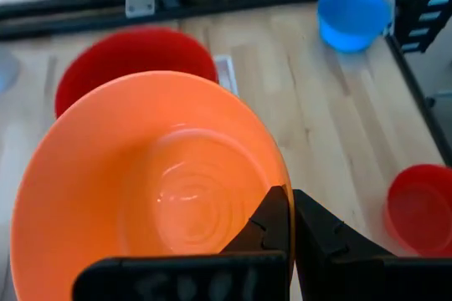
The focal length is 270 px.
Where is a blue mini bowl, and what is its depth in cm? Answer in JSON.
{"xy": [354, 20], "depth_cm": 47.3}
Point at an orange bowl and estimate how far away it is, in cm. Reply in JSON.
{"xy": [156, 168], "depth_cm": 14.7}
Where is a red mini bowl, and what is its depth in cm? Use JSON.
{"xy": [436, 214], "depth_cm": 35.8}
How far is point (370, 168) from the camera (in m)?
0.386
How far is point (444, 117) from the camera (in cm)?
137.1
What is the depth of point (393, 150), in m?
0.397
